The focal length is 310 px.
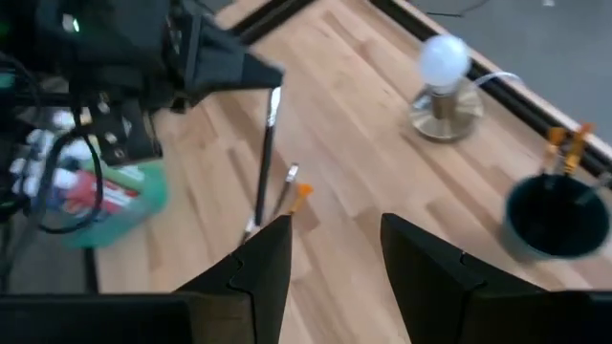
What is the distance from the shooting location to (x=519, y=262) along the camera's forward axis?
364mm

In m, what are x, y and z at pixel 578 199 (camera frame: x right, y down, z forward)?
(0.251, 0.026, 0.290)

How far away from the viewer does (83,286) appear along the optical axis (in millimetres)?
566

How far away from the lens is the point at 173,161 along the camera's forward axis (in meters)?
0.623

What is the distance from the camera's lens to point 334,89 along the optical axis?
56.5 cm

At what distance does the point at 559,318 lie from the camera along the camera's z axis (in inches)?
1.54

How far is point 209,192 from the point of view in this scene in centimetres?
56.0

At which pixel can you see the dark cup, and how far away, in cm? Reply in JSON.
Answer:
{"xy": [554, 219], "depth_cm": 30.9}

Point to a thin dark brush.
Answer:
(265, 157)

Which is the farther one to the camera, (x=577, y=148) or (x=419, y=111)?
(x=419, y=111)

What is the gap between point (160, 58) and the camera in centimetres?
20.6

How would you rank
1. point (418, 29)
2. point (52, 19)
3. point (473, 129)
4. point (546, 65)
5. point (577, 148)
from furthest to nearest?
1. point (546, 65)
2. point (418, 29)
3. point (473, 129)
4. point (577, 148)
5. point (52, 19)

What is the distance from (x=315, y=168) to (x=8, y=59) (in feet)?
1.254

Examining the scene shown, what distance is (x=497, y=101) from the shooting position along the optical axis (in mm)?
453

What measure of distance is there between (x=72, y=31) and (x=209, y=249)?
0.386m

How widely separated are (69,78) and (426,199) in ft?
1.330

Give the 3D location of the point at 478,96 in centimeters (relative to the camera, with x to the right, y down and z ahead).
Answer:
(23.9, -10.8, 44.3)

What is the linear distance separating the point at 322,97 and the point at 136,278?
1.503 feet

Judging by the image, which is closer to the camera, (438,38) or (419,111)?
(438,38)
